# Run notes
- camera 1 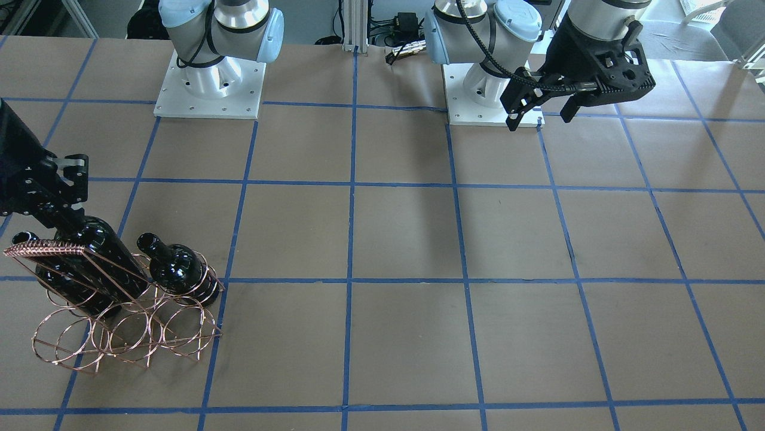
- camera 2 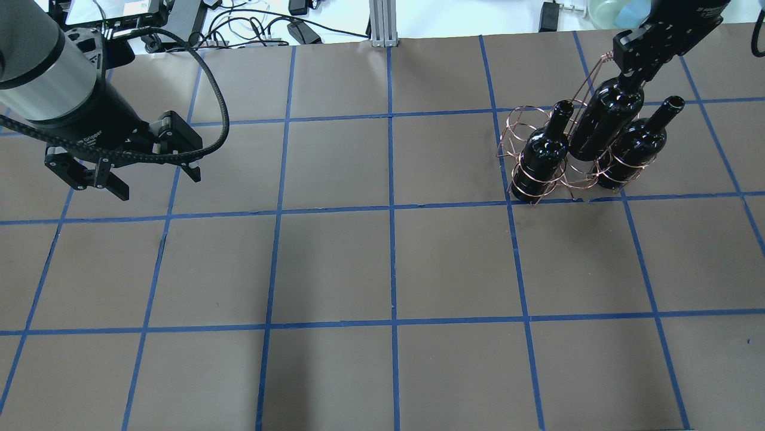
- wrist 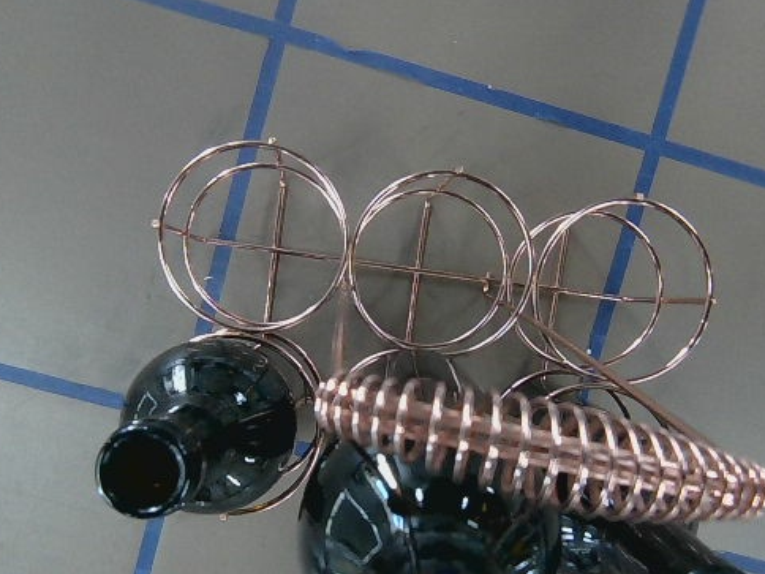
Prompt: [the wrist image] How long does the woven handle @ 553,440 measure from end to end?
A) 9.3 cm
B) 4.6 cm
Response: A

